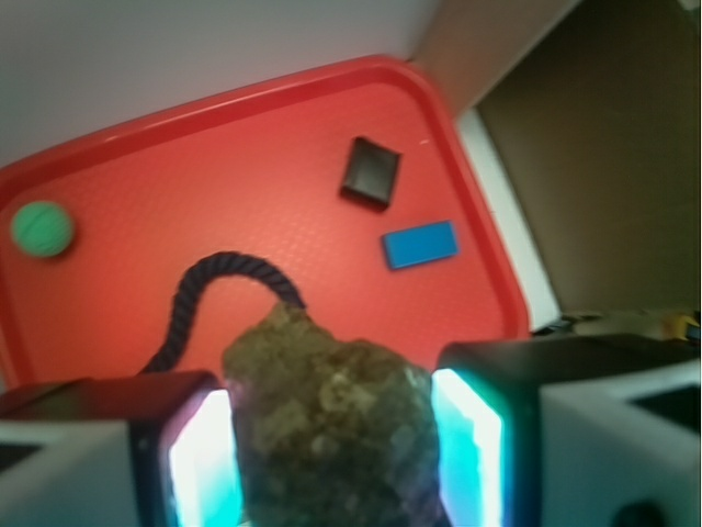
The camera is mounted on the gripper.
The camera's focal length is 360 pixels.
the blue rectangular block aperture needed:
30 millimeters
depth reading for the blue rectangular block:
294 millimeters
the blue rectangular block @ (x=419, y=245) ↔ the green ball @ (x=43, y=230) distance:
284 millimeters
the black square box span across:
41 millimeters
